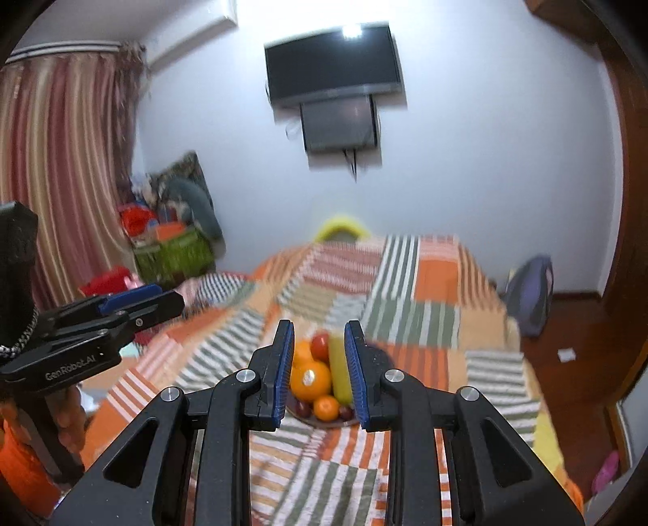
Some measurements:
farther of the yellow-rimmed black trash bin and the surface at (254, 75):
Not in frame.
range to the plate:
30.4 cm.
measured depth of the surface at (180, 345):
46.0 cm.
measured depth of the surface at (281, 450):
26.8 cm.
